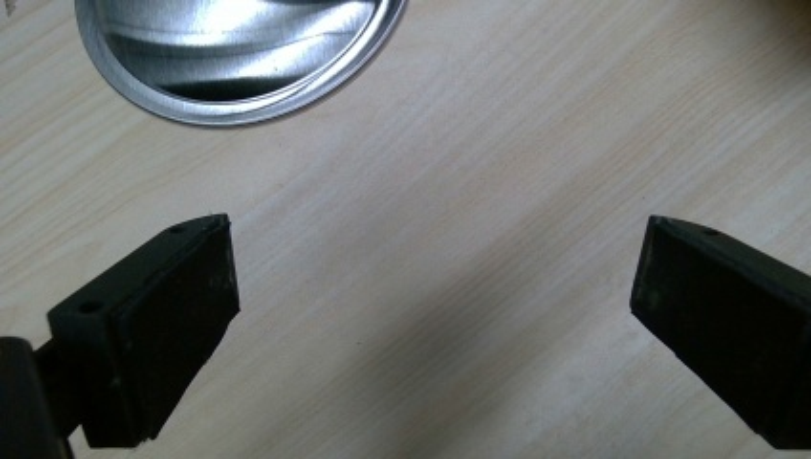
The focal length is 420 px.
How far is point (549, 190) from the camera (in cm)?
15.0
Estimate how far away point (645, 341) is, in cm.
13.8
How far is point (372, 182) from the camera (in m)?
0.156
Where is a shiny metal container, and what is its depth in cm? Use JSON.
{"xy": [240, 58], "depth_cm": 16.7}
